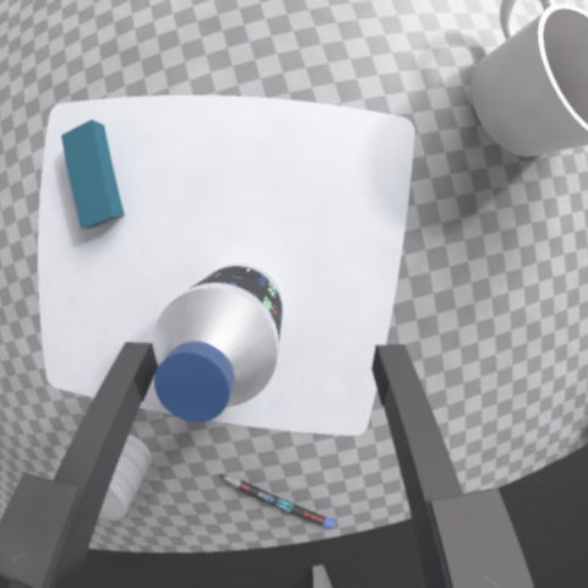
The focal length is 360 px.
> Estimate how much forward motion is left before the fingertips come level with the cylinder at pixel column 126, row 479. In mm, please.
Roughly 17 millimeters.
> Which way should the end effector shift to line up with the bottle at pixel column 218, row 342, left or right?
Left.
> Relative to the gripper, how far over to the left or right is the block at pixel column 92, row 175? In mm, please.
128 millimeters to the left.
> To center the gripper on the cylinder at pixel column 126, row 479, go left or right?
Left.
